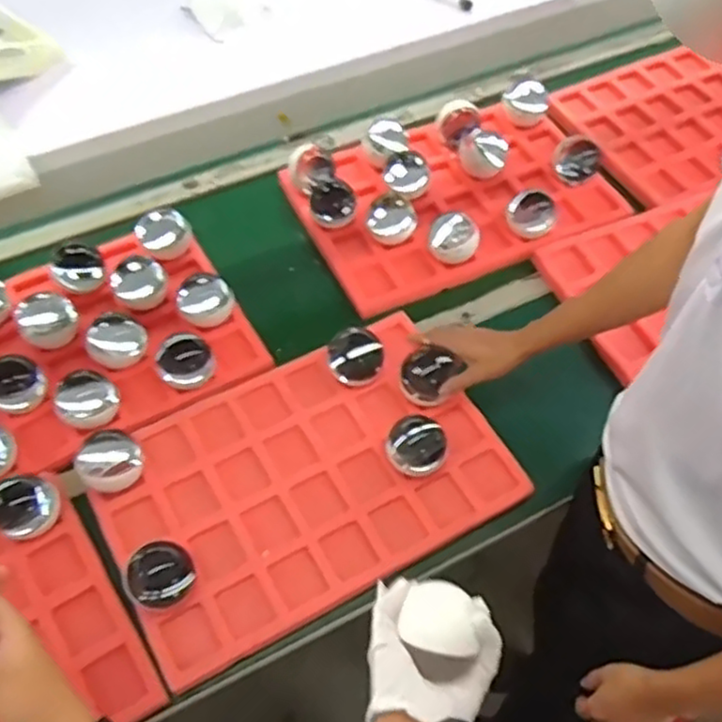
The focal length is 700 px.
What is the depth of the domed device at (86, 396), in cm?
91.9
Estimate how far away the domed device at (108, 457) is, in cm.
84.3
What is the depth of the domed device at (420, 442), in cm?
87.2
